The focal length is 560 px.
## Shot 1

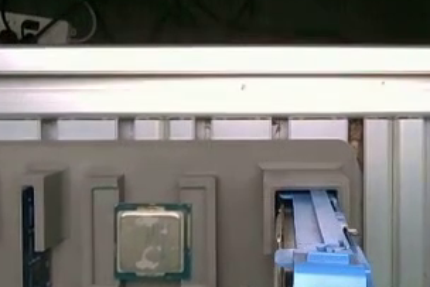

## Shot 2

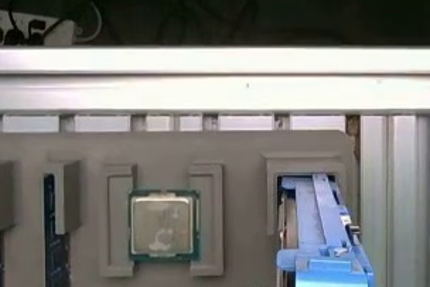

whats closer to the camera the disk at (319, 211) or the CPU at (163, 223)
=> The disk
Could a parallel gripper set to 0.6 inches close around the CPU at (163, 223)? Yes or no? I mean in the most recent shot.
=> No
